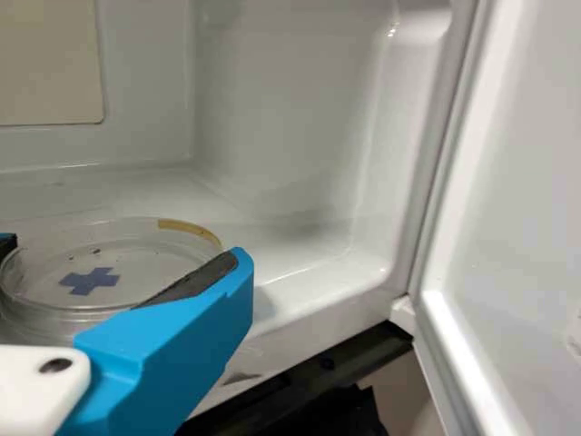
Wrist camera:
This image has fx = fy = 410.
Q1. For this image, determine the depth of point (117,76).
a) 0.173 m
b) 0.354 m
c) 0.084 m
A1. b

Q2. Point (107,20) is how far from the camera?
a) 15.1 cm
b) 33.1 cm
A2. b

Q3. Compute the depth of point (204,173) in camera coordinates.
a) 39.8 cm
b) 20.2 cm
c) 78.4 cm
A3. a

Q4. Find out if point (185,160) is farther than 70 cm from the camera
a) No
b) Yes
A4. a

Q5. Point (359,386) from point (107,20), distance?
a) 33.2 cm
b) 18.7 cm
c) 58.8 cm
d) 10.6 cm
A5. a

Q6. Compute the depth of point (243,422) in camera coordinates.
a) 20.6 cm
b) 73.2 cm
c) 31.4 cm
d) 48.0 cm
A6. a

